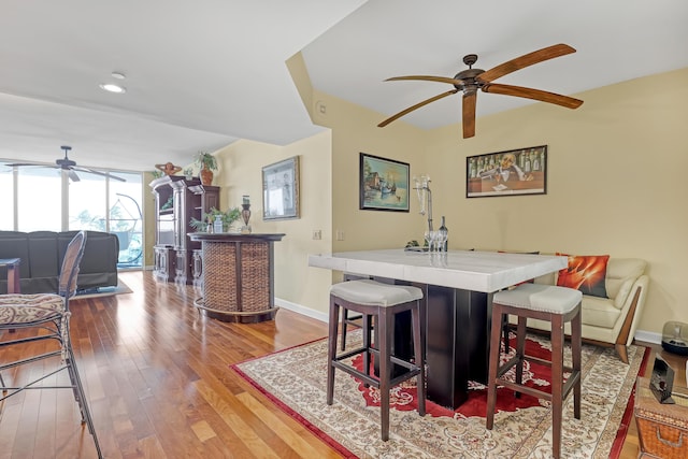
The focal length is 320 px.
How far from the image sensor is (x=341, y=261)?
201 centimetres

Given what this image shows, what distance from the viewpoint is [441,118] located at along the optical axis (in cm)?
429

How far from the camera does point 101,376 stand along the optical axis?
2381 millimetres

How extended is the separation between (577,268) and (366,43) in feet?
9.53

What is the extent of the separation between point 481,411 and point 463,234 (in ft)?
9.24

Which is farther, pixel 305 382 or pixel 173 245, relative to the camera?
pixel 173 245

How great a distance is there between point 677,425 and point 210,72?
3.22m

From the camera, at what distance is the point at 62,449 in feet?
5.27

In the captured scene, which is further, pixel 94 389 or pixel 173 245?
pixel 173 245

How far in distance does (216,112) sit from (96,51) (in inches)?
42.9

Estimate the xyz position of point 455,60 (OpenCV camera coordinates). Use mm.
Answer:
(962, -1460, 2809)

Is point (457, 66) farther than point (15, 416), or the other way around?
point (457, 66)

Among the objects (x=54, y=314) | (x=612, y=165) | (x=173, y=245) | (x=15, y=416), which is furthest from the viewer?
(x=173, y=245)

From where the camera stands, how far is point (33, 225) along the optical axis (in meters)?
7.22

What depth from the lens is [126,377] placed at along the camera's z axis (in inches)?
93.2

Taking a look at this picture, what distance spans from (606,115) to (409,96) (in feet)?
6.60

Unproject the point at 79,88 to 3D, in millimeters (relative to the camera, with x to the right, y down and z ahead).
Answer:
(-2040, -1084, 2500)

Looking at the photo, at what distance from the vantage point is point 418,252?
2.51 m

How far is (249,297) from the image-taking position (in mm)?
3758

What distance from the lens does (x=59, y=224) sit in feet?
24.2

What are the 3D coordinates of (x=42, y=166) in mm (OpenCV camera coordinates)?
(-6540, -1376, 7043)

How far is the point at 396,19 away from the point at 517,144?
245 centimetres

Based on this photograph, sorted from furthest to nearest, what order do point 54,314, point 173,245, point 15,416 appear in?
point 173,245
point 15,416
point 54,314
